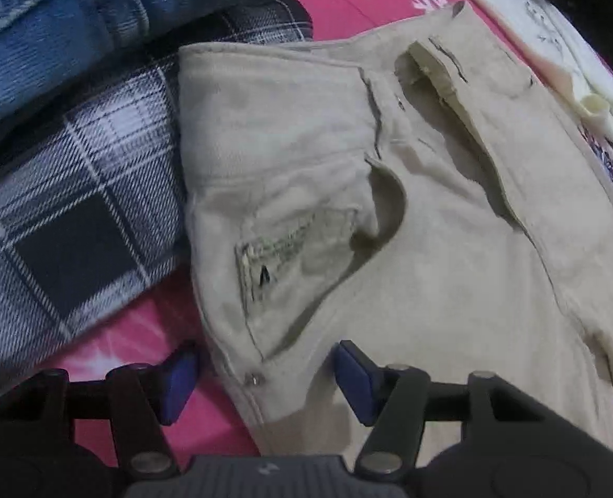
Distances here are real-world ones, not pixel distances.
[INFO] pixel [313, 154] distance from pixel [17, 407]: 14 centimetres
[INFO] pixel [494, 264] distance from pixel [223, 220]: 18 centimetres
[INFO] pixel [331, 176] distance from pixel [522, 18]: 57 centimetres
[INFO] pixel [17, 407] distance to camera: 7 centimetres
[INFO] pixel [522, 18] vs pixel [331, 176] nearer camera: Pixel [331, 176]
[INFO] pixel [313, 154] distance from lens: 16 centimetres
